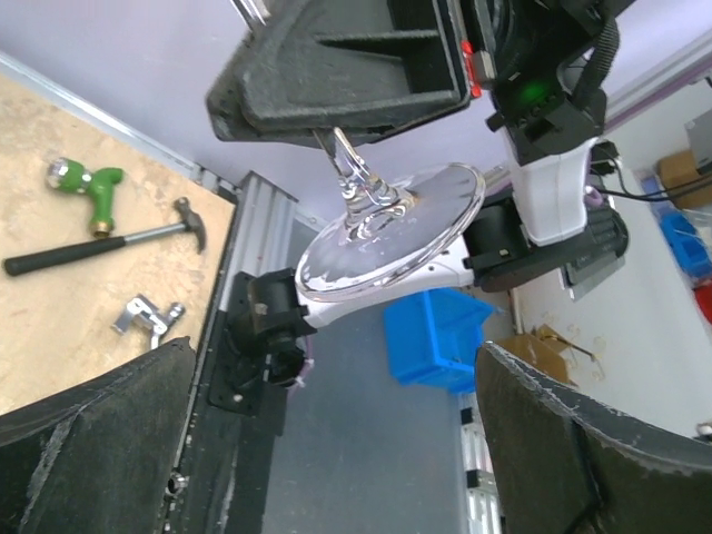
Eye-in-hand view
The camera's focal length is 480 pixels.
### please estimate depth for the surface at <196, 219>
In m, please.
0.670 metres

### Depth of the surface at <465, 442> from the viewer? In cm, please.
88.2 centimetres

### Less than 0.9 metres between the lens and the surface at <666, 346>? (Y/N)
N

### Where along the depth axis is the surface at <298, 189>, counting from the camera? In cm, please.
83.9 centimetres

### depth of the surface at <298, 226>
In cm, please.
83.7 centimetres

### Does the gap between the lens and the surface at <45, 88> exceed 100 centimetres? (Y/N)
N

